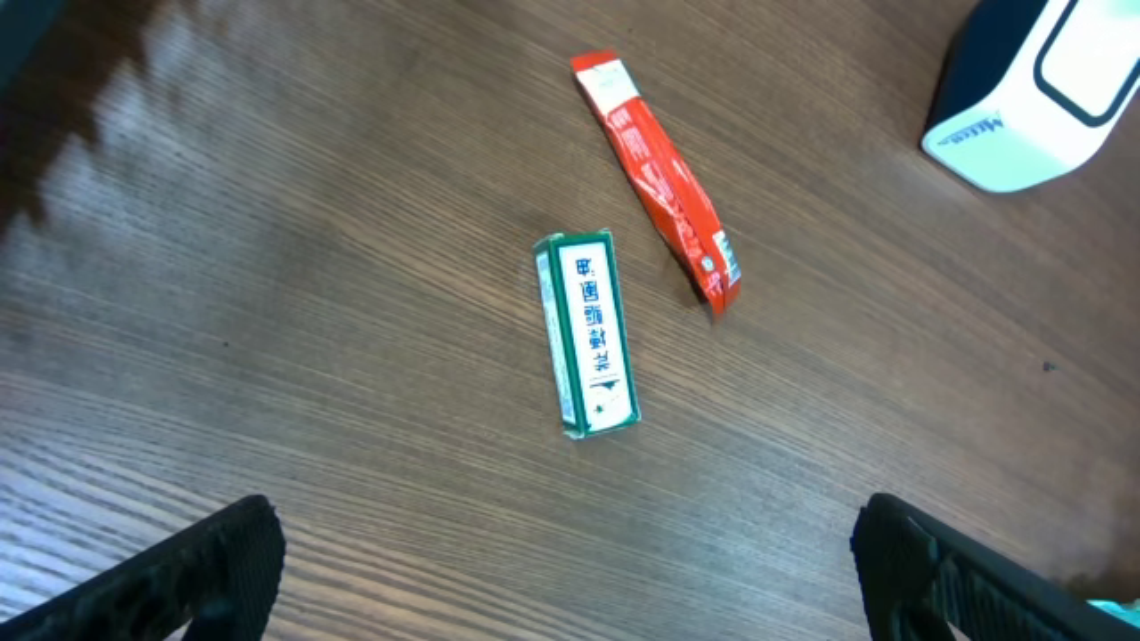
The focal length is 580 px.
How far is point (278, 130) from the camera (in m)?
0.257
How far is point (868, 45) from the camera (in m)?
0.374
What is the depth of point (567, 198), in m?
0.301
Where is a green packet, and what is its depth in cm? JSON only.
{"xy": [576, 264], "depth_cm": 27.1}
